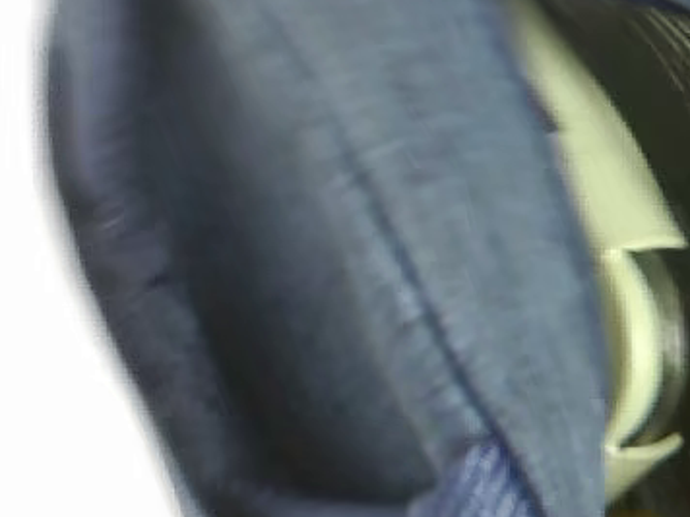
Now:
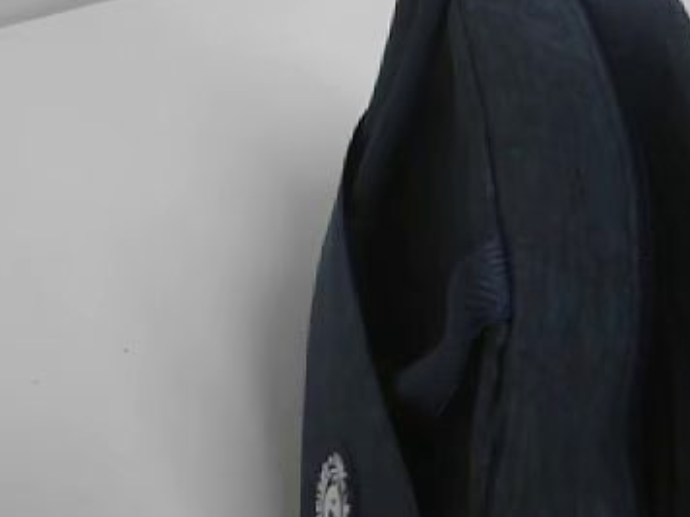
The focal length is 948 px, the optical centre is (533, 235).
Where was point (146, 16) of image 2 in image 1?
out of view
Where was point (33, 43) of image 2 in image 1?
out of view
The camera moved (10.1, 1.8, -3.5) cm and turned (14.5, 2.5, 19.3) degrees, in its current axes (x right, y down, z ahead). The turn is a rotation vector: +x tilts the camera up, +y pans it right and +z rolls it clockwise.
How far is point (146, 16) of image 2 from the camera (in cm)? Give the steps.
In image 1: out of view, so can't triangulate
Estimated depth ≈ 41.2 cm
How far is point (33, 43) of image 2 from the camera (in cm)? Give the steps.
In image 1: out of view, so can't triangulate
Estimated depth ≈ 39.2 cm
